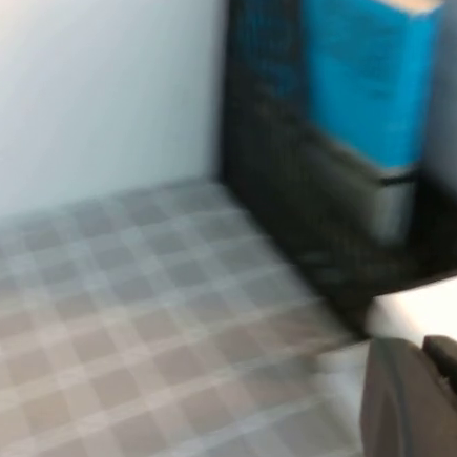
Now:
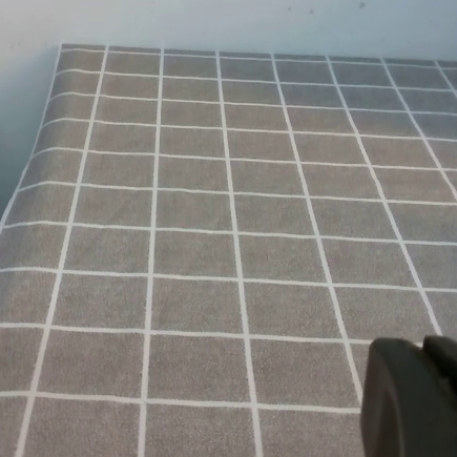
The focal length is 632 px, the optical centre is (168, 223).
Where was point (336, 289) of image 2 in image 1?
out of view
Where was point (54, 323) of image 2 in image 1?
out of view
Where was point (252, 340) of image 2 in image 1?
out of view
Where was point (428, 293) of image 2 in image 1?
out of view
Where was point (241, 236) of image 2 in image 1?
out of view
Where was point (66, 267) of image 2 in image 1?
out of view
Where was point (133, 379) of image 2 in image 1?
out of view
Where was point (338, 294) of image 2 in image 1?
out of view
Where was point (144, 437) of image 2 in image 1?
out of view
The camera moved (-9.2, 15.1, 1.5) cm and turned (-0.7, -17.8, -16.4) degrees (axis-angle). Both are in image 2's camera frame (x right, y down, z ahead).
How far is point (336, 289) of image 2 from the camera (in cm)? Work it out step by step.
Match in image 1: out of view, so can't triangulate
Estimated depth ≈ 29.3 cm
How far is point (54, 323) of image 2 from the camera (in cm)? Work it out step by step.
Match in image 1: out of view, so can't triangulate
Estimated depth ≈ 26.4 cm
